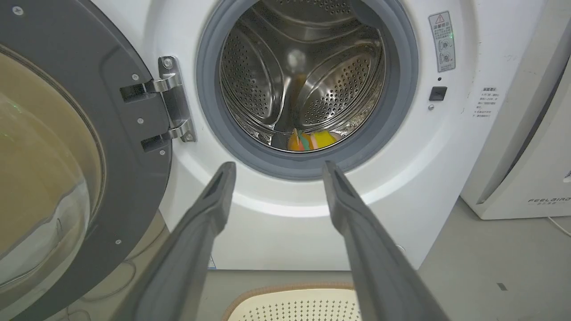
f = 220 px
In this picture, how far from the camera is point (x=465, y=212), in millimetres?
744
In this picture, how far from the camera is point (x=126, y=138), in millimetres?
293
How far is point (x=118, y=275) from point (x=324, y=55), in millimetres?
888
Is point (x=118, y=275) more than 900 mm from where the picture was taken?
no
Camera distance of point (x=324, y=55), in millimetres?
680
